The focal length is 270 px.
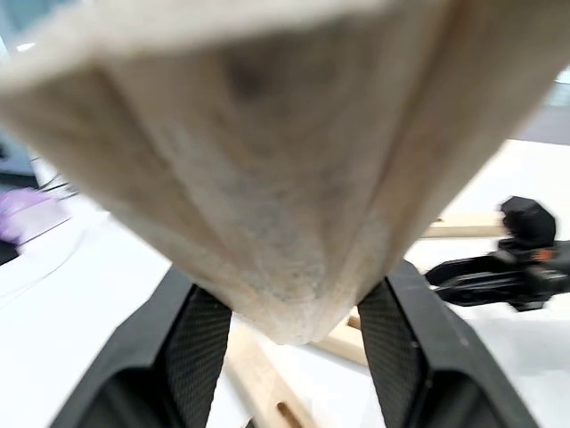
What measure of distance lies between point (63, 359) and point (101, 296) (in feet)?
0.303

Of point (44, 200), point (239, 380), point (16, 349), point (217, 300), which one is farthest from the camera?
point (44, 200)

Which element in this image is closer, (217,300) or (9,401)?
(217,300)

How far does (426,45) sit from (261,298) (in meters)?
0.059

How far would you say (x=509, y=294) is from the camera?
0.786 feet

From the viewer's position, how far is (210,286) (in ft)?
0.223

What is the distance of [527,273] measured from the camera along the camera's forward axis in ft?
0.759

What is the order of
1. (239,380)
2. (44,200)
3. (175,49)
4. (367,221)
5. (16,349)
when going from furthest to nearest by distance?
1. (44,200)
2. (16,349)
3. (239,380)
4. (367,221)
5. (175,49)

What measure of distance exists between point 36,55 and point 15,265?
613 mm

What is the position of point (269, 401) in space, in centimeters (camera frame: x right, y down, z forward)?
(-1.8, 14.0, 22.5)

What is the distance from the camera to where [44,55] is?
34mm

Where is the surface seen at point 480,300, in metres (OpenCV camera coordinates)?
(0.171, 0.061, 0.244)

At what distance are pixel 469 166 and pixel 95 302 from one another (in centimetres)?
44.4

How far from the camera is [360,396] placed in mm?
237

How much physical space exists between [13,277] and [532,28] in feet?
2.055

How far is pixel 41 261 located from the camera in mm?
455

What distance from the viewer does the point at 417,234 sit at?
0.059m

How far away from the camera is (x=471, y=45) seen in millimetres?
34

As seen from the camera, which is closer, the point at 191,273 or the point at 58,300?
the point at 191,273

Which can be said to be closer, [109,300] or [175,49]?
[175,49]

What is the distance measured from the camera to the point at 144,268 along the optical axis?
0.412 m

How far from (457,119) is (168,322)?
0.216 ft

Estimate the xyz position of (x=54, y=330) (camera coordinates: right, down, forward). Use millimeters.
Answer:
(-293, 120, 333)
